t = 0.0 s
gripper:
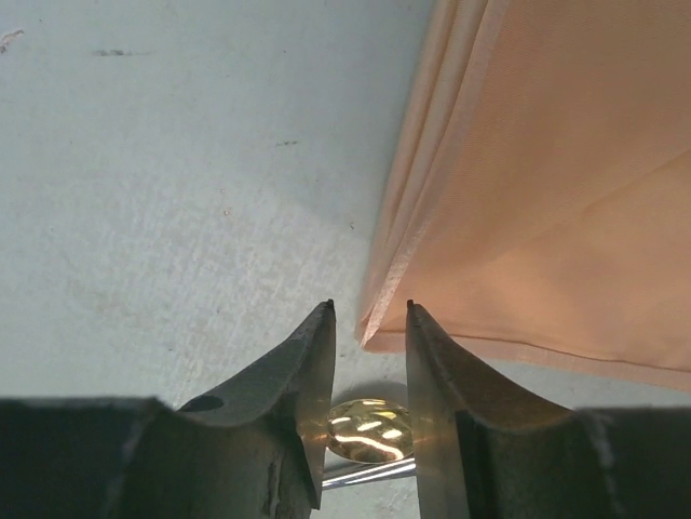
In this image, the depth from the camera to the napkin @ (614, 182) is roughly 161 mm.
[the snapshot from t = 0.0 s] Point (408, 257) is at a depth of 177 mm.
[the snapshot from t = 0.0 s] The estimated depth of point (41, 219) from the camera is 175 mm.
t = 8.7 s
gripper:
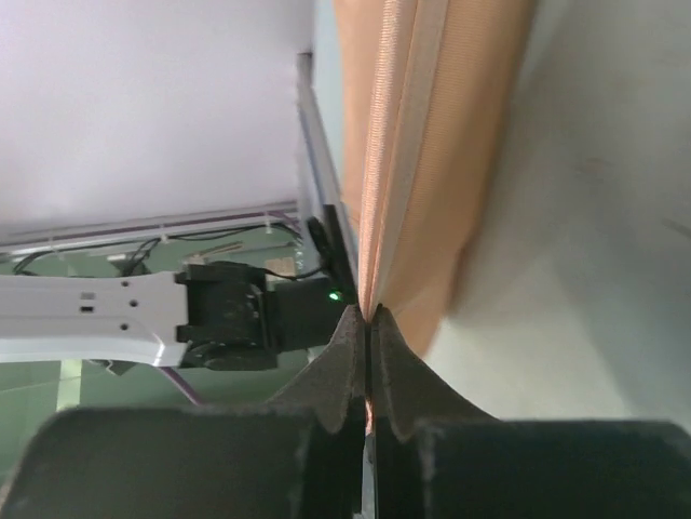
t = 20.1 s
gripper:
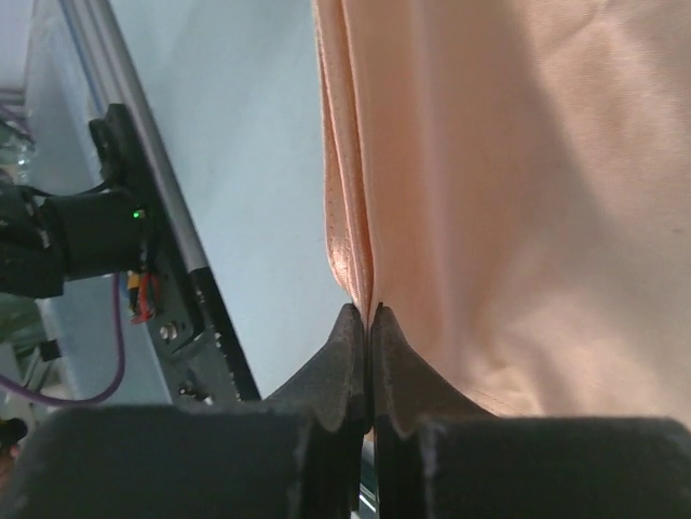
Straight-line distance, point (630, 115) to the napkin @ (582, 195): 25 mm.
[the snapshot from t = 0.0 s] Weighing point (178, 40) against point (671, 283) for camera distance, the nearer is point (178, 40).
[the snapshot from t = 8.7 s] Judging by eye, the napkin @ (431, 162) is 127 mm from the camera.
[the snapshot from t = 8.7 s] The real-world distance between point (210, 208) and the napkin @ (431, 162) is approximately 675 mm.
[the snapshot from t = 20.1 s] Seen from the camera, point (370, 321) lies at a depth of 124 mm.
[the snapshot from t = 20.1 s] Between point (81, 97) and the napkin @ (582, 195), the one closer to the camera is the napkin @ (582, 195).
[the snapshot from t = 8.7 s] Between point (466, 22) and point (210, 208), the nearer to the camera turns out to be point (466, 22).
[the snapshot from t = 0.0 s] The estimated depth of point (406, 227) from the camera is 173 mm.
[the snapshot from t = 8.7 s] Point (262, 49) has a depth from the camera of 538 mm.
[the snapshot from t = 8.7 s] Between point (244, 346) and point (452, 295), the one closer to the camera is point (452, 295).
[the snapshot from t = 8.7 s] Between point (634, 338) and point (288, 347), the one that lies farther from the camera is point (288, 347).
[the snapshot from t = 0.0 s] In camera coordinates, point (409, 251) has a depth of 172 mm.
